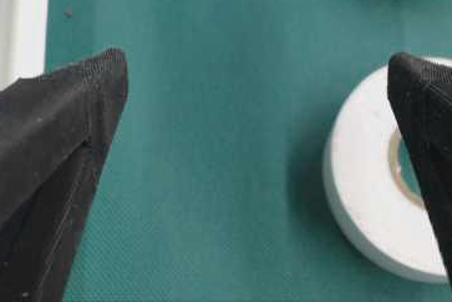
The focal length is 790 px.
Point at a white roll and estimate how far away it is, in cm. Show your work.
Location: (380, 216)
Endpoints: (347, 99), (398, 275)
Size in pixels = √((398 - 347)² + (275 - 99)²) = 183 px
Real size ≈ 6.1 cm
Depth = focal length · real size / size in pixels = 790 · 6.1 / 183 = 26.3 cm
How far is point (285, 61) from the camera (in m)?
0.30
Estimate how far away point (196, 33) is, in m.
0.30
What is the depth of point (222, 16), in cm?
30.9
